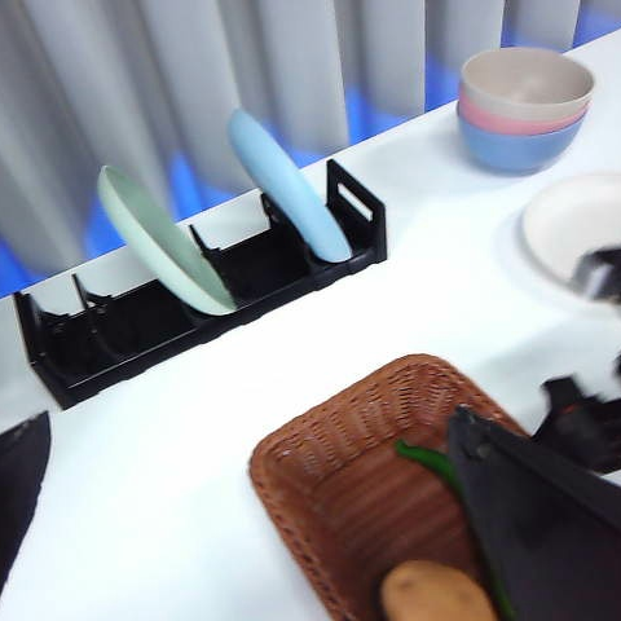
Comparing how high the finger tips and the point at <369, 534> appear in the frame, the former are higher.
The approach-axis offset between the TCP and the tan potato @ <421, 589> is 18 centimetres.
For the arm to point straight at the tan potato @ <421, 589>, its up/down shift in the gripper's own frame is 23 centimetres down.
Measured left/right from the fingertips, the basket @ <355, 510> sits 9 centimetres right.
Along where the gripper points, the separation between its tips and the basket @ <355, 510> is 29 centimetres.
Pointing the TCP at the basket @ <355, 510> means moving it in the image down.
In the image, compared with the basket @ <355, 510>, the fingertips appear higher.
